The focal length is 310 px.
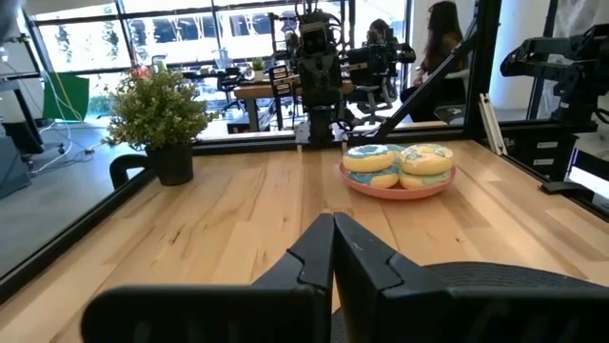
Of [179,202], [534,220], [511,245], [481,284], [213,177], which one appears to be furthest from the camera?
[213,177]

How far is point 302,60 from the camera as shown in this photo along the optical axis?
0.563 m

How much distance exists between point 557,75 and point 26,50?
5.325 meters

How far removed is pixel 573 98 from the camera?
2.399 ft

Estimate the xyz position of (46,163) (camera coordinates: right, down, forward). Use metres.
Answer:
(-3.104, -0.134, 3.632)

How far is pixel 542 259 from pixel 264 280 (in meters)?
0.411

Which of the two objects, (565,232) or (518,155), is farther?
(518,155)

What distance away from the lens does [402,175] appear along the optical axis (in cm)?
51.0

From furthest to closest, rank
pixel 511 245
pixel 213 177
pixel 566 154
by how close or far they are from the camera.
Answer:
pixel 566 154, pixel 213 177, pixel 511 245

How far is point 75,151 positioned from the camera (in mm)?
3938

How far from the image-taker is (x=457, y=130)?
2.550 feet

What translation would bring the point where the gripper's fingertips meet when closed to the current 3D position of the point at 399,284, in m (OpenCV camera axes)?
(0.008, 0.002, -0.050)

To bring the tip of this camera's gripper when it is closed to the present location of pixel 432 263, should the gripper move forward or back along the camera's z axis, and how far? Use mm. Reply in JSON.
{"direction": "forward", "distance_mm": 250}

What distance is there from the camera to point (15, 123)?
3442mm

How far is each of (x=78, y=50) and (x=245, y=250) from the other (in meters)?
4.930

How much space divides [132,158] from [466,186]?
676 millimetres

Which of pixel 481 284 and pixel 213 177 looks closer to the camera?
pixel 481 284

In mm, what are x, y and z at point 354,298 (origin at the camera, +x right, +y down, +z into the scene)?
(12, 31, 76)

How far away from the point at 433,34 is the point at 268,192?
2.555 m

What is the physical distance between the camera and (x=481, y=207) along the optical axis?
466mm

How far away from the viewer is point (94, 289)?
1.172 feet

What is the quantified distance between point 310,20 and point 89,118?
15.738 feet

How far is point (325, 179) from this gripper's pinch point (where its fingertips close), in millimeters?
493

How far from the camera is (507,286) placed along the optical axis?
31.5 cm

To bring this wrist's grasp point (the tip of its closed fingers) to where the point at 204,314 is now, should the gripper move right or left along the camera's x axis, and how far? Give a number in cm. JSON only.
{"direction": "left", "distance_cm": 2.2}

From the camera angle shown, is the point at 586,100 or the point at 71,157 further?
the point at 71,157

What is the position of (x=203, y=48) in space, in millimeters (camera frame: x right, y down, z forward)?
(-1332, -1628, 3949)
